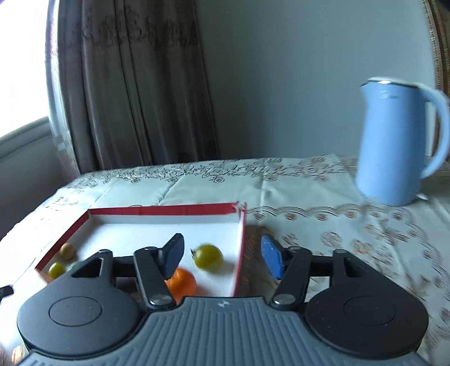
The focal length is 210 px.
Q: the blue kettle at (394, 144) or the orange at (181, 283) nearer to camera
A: The orange
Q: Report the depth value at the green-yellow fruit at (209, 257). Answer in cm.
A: About 23.9 cm
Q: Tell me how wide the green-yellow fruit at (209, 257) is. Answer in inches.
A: About 1.4 in
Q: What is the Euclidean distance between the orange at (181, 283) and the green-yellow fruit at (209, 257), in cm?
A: About 4.9 cm
